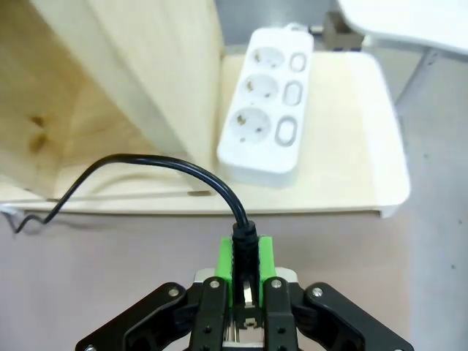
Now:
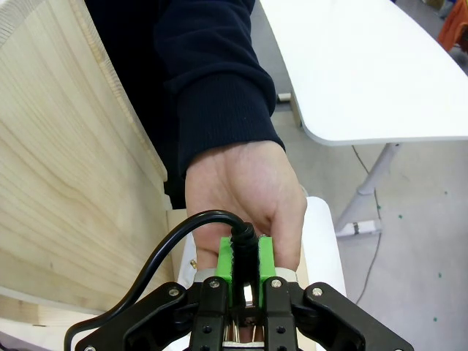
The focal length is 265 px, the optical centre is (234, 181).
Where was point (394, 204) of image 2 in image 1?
[420, 143]
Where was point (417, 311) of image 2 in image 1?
[435, 254]
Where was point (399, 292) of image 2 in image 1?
[420, 231]
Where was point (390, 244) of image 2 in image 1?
[415, 181]
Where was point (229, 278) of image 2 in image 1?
on the gripper
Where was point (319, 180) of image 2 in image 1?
hidden
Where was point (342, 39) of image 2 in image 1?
out of view
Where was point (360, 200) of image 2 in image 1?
hidden
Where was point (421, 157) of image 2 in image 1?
[449, 104]
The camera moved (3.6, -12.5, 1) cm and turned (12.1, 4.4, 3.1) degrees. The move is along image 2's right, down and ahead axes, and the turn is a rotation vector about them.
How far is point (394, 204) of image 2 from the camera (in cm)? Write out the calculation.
Same point in image 1: (420, 143)
Lens distortion: too large to triangulate
Depth by eye ≈ 128.1 cm
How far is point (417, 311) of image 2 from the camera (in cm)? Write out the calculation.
Same point in image 1: (435, 254)
Lens distortion: too large to triangulate
Depth by eye ≈ 97.9 cm
